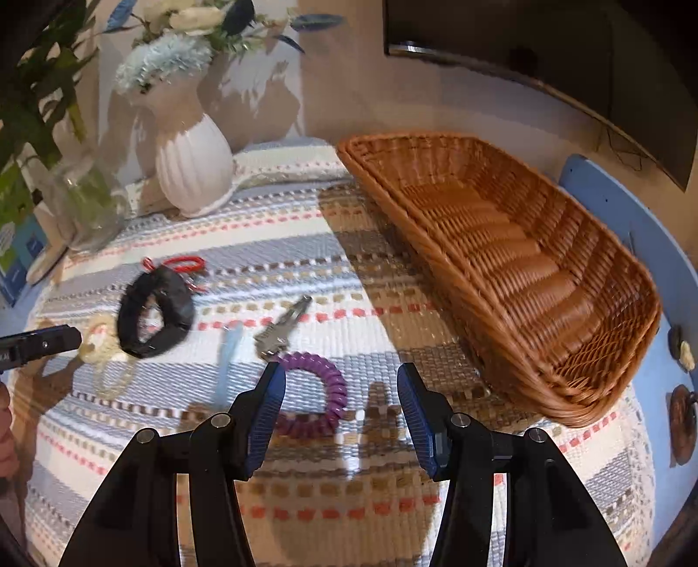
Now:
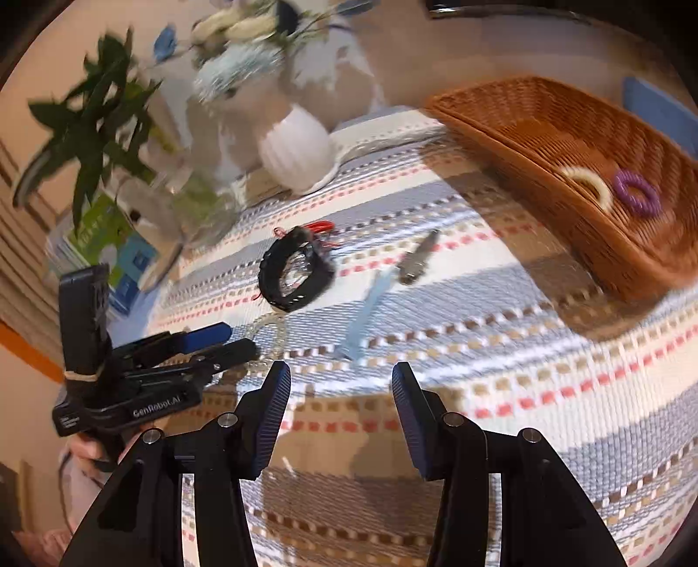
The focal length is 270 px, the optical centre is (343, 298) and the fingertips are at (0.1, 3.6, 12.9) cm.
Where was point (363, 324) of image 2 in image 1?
[212, 393]
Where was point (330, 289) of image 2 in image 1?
[185, 342]
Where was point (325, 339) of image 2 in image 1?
[172, 401]
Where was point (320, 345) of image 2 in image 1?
[168, 407]
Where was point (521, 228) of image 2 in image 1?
[406, 308]
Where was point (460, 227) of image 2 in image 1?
[335, 296]
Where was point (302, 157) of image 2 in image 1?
[196, 176]
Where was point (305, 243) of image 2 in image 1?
[161, 289]
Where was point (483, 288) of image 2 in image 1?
[346, 377]
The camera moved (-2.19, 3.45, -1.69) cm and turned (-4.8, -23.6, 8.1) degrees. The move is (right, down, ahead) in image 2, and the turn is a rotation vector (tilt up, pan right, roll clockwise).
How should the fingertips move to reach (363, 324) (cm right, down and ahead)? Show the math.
Match in image 1: (212, 393)
Lens distortion: too large to triangulate
Depth ≈ 18.5 cm
Right of the camera = (x - centre x) * depth / focal length = (363 - 343) * 18.5 / 270 = 1.4 cm
Down from the camera = (y - centre y) * depth / focal length = (324 - 298) * 18.5 / 270 = 1.8 cm
Offset = (right, down, depth) - fingertips = (1.4, 1.8, 18.5) - (0.1, 3.6, 12.9) = (1.3, -1.8, 5.6) cm
Between the fingers? no
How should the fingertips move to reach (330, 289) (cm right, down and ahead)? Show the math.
Match in image 1: (185, 342)
Lens distortion: too large to triangulate
Depth ≈ 21.9 cm
Right of the camera = (x - centre x) * depth / focal length = (330 - 343) * 21.9 / 270 = -1.1 cm
Down from the camera = (y - centre y) * depth / focal length = (289 - 298) * 21.9 / 270 = -0.7 cm
Offset = (right, down, depth) - fingertips = (-1.1, -0.7, 21.9) - (0.1, 3.6, 12.9) = (-1.2, -4.3, 9.0) cm
Between the fingers? no
